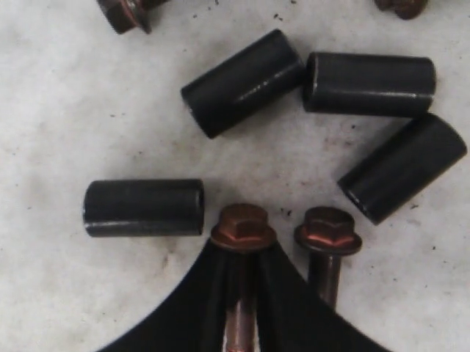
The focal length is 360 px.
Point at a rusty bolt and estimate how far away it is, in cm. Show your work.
Pixel: (242, 231)
Edge pixels: (214, 228), (271, 228)
Span in pixels = 271 − 214 = 57 px
Physical span ≈ 1.8 cm
Distance from the camera = focal length × physical span ÷ span in pixels = 360 × 1.8 ÷ 57 = 11.4 cm
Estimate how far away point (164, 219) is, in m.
0.107
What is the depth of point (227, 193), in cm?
12.2
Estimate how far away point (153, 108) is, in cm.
11.7
